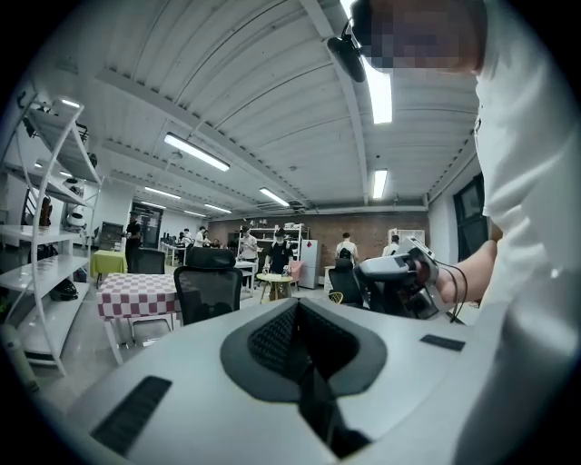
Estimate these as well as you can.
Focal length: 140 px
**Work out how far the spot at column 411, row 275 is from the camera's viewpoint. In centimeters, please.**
The z-distance from the camera to the spot at column 411, row 275 is 17 centimeters.

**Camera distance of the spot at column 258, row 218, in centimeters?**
The spot at column 258, row 218 has a depth from the camera of 551 centimeters.

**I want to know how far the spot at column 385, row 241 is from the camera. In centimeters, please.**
The distance from the camera to the spot at column 385, row 241 comes out to 369 centimeters.

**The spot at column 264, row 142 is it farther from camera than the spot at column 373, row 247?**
No.

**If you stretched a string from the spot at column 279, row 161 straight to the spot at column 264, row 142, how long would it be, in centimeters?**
The distance separating the spot at column 279, row 161 and the spot at column 264, row 142 is roughly 59 centimeters.

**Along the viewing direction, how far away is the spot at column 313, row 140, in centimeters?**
From where the picture was taken, the spot at column 313, row 140 is about 197 centimeters away.

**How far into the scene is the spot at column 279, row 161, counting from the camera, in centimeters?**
The distance from the camera to the spot at column 279, row 161 comes out to 263 centimeters.

